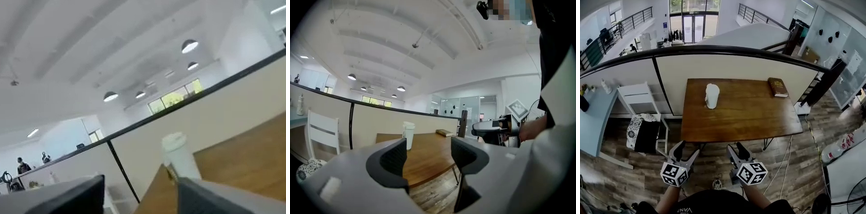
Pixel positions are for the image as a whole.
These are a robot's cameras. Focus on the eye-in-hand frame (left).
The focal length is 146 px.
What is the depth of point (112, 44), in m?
4.305
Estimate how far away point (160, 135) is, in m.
0.820
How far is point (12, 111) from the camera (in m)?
3.587
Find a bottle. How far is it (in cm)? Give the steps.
Pixel: (180, 157)
Edge pixels: (164, 163), (192, 153)
Size in pixels = √((192 − 164)² + (163 − 153)²) = 30 px
Real size ≈ 9.3 cm
Depth = focal length × real size / size in pixels = 146 × 9.3 / 30 = 45.3 cm
